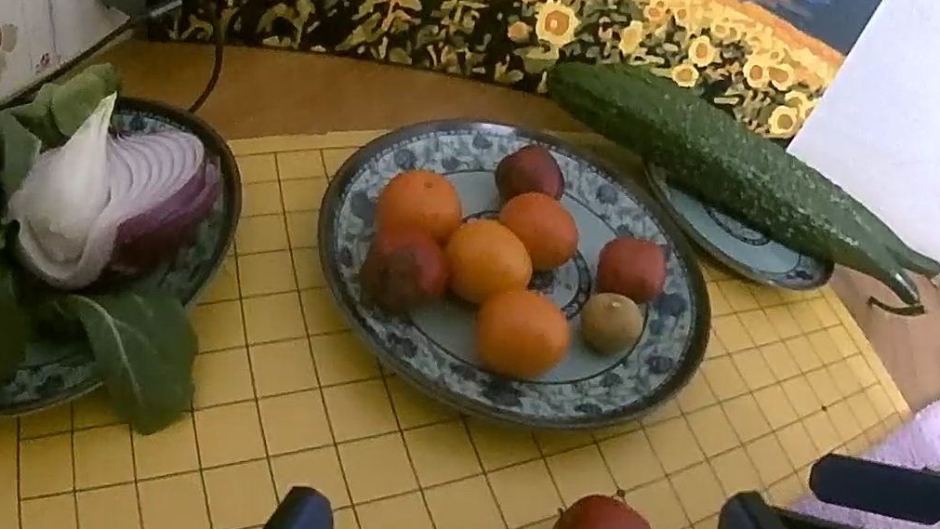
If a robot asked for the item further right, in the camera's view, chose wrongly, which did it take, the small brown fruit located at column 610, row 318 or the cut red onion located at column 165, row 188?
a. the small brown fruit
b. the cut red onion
b
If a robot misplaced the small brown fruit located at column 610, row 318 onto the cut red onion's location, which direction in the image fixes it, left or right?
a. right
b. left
a
